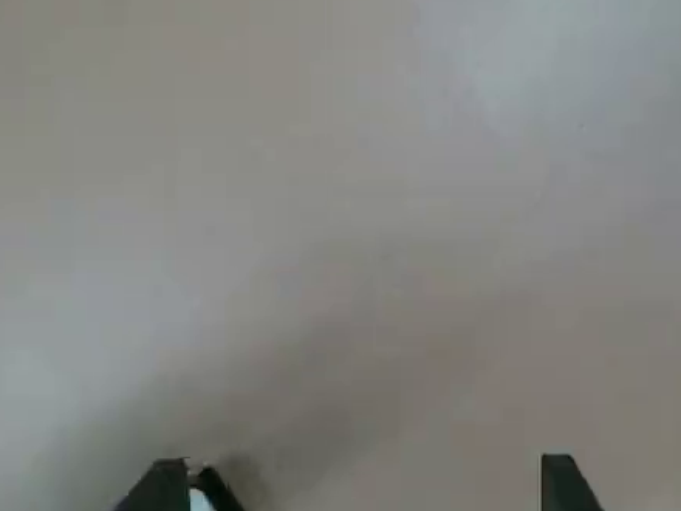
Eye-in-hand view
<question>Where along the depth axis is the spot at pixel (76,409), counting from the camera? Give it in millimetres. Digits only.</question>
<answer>548</answer>
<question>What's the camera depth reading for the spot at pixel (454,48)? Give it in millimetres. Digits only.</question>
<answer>457</answer>
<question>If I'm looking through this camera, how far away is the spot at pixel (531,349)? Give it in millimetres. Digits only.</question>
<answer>487</answer>
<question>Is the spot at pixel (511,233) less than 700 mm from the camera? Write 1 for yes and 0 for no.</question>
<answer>1</answer>
